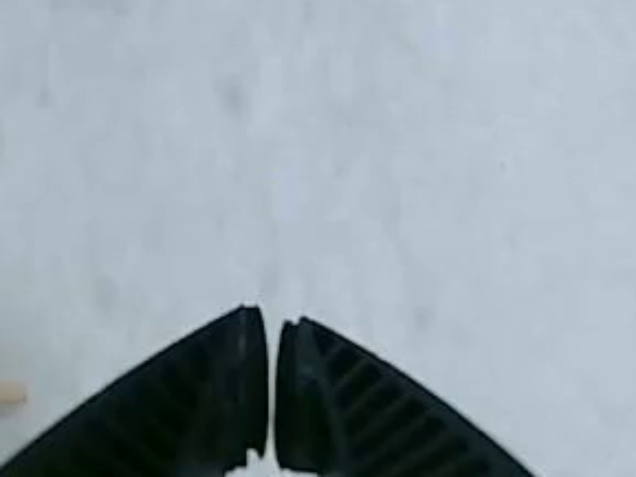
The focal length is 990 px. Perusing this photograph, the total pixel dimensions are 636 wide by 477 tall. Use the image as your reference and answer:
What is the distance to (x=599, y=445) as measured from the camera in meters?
0.230

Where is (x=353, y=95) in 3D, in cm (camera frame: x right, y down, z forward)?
(0.9, -3.7, 25.4)

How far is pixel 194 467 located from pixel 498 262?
0.147 meters

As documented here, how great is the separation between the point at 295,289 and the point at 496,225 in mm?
53

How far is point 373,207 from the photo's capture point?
0.798 ft

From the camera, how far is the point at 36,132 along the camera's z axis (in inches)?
9.40

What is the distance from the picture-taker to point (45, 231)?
0.756ft

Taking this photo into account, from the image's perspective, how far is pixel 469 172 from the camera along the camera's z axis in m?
0.250

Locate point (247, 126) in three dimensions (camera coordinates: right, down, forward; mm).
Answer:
(-18, -28, 247)

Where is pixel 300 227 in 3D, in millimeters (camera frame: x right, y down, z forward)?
(-4, -3, 239)

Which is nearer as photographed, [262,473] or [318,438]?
[318,438]

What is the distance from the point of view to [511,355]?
235 mm

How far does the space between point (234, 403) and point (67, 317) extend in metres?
0.111

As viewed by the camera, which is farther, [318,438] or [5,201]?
[5,201]

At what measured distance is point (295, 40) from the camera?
25.7 cm

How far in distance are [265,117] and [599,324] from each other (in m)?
0.097

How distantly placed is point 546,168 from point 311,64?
0.066 m

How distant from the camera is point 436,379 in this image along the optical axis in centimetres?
23.0

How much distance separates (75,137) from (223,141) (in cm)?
3.5

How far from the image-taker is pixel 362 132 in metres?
0.250
